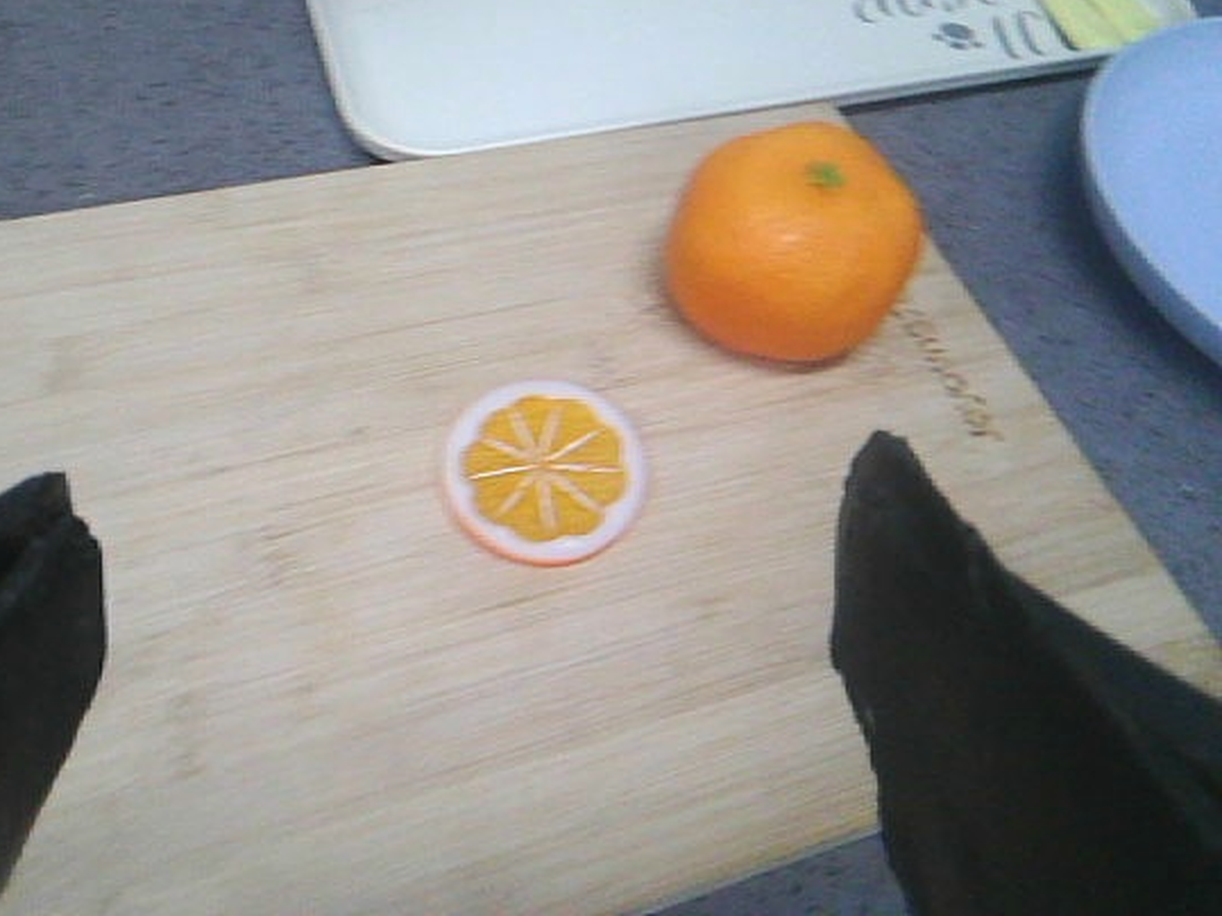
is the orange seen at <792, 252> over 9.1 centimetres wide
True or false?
False.
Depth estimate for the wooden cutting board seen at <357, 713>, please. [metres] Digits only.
0.267
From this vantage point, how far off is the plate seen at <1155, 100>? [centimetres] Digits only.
44.8
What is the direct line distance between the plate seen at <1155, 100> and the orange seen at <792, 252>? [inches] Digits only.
9.3
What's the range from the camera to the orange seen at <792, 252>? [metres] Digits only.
0.312
